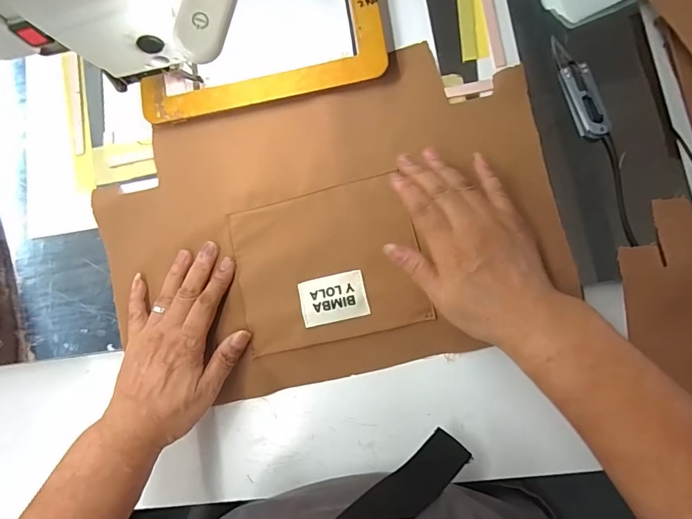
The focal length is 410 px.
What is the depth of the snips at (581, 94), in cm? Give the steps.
Edge pixels: (553, 35), (592, 140)
Physical span ≈ 9.7 cm
Span in pixels = √((592 - 553)² + (140 - 35)²) = 112 px
Depth = focal length · physical span / span in pixels = 410 · 9.7 / 112 = 35.5 cm
